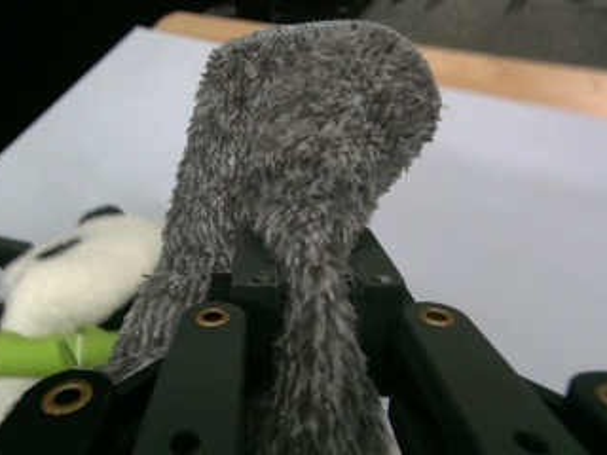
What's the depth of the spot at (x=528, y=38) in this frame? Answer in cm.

Roughly 128.2 centimeters from the viewpoint.

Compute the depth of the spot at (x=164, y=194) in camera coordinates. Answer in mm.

Its depth is about 364 millimeters.

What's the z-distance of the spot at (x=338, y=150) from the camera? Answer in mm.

The depth is 94 millimeters.

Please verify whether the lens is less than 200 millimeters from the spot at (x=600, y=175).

no

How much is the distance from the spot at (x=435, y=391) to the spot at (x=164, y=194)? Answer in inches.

Best guess: 13.5 inches.

